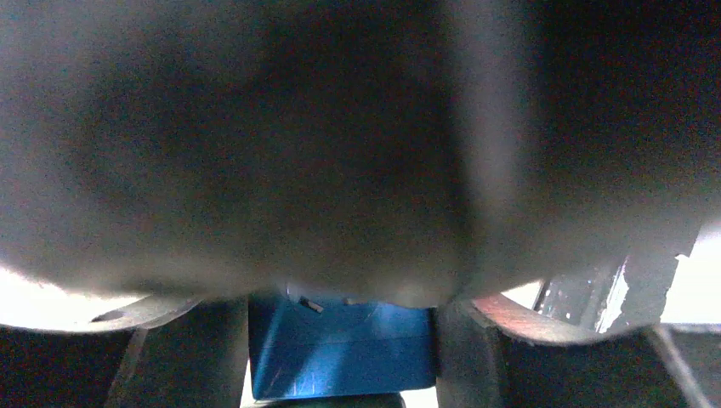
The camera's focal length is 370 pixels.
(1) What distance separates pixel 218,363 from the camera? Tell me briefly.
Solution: 3.8 inches from the camera.
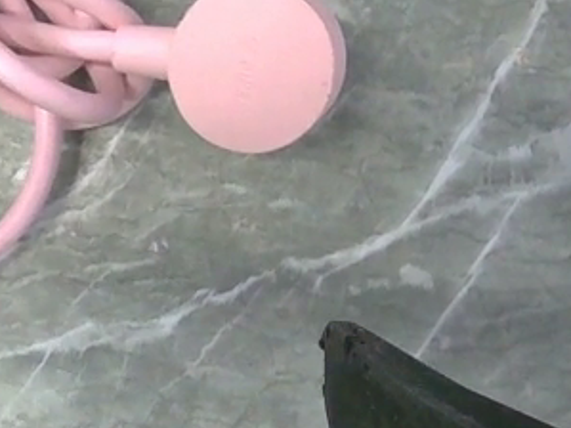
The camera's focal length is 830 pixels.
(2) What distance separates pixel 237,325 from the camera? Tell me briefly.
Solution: 8.9 inches from the camera.
